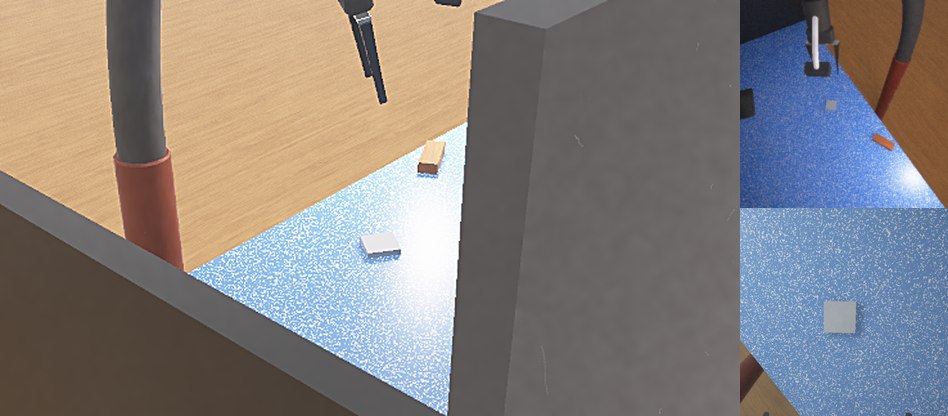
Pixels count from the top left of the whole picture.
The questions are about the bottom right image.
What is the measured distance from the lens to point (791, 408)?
47.68 inches

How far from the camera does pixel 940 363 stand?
14.28 inches

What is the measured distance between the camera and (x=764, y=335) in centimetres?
34.7

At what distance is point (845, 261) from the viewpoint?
33.0 cm

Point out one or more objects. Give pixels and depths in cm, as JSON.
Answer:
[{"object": "tile", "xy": [839, 316], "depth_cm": 33.6}]

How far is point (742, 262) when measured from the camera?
32.5cm

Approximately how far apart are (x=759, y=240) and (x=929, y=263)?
243 mm

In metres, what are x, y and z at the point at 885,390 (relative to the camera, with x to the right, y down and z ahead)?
(0.063, 0.122, 0.369)

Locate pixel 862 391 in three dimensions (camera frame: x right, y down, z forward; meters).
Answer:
(0.029, 0.126, 0.368)

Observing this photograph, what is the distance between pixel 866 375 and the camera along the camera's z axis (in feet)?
1.193

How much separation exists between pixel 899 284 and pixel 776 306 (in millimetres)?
184

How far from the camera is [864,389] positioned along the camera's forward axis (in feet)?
1.207

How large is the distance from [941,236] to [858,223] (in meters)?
0.112

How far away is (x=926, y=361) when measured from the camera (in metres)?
0.362
